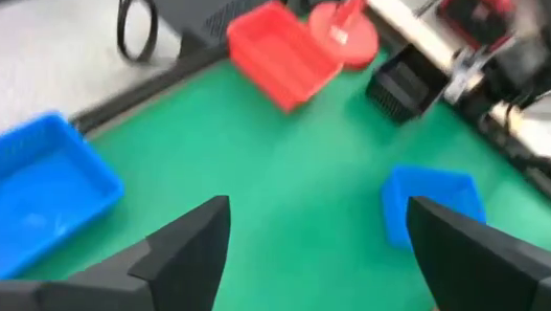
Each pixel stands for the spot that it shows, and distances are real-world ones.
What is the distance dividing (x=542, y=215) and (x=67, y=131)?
2.537ft

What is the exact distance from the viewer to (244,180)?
1.485ft

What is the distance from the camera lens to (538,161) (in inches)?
24.29

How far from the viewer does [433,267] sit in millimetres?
88

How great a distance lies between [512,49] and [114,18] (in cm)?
152.8

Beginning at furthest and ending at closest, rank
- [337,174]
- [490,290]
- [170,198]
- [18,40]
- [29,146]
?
[18,40]
[337,174]
[170,198]
[29,146]
[490,290]

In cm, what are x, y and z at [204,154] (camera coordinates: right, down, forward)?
(-9.3, -0.2, 45.1)

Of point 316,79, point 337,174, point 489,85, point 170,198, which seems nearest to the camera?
point 170,198

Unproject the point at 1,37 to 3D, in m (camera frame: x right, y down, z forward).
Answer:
(-1.044, -0.451, 1.315)

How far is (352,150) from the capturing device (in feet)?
1.762

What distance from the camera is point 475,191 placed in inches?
19.77

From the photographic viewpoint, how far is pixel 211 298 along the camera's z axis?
0.090m

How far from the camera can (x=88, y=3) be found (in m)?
1.501

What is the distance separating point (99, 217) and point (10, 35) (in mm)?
1383

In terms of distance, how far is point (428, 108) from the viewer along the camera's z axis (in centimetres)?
55.7

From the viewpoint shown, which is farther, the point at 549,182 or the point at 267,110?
the point at 549,182

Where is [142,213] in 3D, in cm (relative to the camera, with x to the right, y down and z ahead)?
(-15.2, 6.6, 39.3)

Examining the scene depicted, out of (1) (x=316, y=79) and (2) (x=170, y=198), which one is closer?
(2) (x=170, y=198)

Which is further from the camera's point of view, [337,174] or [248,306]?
[337,174]

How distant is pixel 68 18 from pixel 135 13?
0.870ft

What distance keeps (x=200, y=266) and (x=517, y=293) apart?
65 millimetres

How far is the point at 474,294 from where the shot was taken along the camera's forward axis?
0.072 meters

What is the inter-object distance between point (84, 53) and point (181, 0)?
20.68 inches
